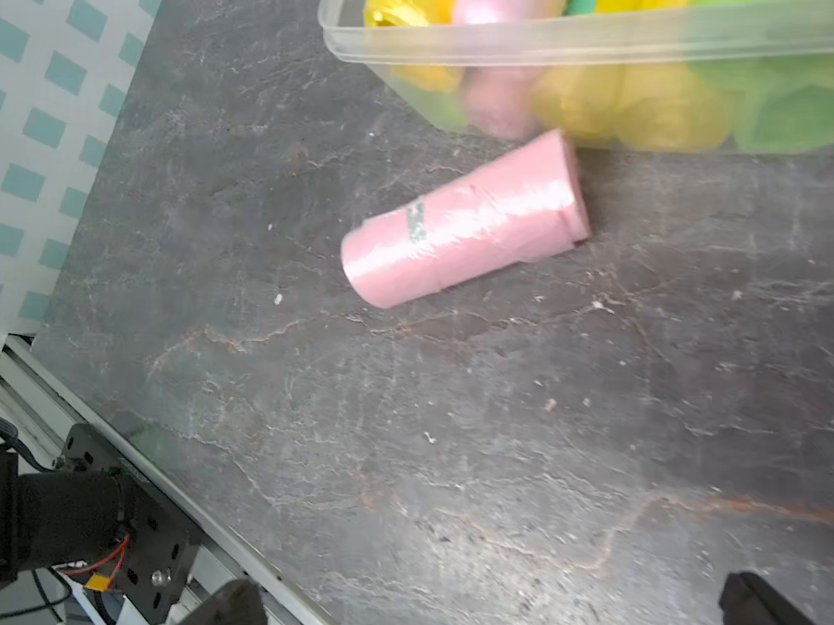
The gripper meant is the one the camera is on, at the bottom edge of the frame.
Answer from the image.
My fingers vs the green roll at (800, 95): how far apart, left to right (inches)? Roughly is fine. Right by 5 in.
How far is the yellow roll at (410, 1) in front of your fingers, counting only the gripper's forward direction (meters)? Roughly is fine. 0.19 m.
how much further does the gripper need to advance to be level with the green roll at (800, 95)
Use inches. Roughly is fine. 6 in.
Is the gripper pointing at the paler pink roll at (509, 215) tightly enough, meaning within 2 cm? Nope.
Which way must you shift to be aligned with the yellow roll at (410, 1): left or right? Left.
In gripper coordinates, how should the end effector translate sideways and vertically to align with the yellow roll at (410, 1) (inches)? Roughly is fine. Left by 1 in and up by 5 in.
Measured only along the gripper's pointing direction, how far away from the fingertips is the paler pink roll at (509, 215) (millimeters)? 172 mm.
